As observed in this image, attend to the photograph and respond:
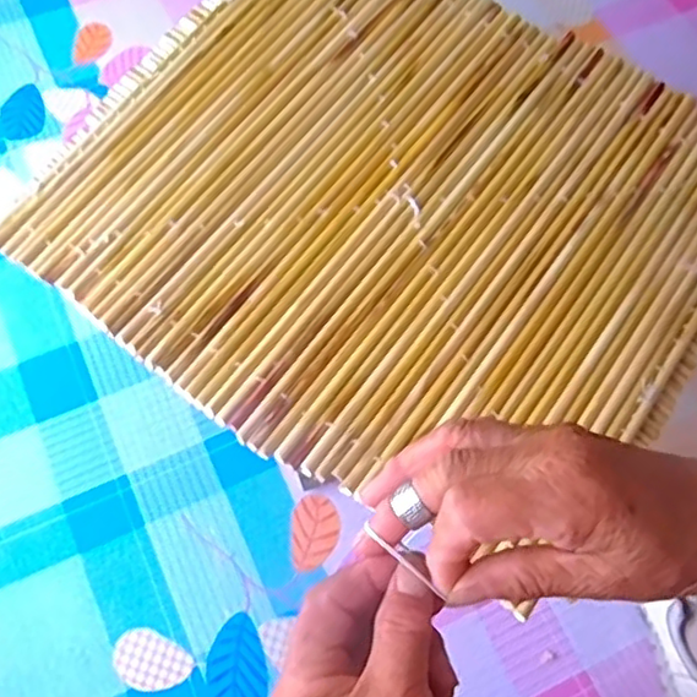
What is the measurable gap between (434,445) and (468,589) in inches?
2.29

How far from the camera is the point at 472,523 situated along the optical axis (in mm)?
256

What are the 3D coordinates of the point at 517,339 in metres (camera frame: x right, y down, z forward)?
(0.121, -0.006, 0.534)

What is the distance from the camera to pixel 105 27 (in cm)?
100.1

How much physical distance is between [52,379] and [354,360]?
412 millimetres

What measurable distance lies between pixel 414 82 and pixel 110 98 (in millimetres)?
245

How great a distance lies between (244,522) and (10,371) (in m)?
0.294

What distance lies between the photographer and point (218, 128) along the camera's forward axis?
1.955 feet

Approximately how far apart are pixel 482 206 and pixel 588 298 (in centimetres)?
10.5

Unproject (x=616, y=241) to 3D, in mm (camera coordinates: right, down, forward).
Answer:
(204, -80, 569)

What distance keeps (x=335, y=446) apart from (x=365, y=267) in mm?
140

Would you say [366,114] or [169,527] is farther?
[169,527]

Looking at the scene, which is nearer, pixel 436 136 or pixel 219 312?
pixel 219 312

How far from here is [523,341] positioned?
0.534m

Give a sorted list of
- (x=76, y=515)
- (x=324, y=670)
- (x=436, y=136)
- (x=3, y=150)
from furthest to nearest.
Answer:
(x=3, y=150), (x=76, y=515), (x=436, y=136), (x=324, y=670)

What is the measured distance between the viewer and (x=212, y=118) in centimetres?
59.7

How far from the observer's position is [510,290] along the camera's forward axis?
1.798ft

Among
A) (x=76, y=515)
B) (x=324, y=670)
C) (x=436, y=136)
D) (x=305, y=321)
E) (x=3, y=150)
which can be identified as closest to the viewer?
(x=324, y=670)

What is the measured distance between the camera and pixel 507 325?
53.8 cm

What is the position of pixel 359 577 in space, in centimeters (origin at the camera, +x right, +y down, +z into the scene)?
(0.4, 8.8, 28.1)

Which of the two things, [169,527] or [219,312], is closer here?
[219,312]

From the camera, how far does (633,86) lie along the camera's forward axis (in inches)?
24.27

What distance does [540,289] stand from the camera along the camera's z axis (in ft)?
1.810
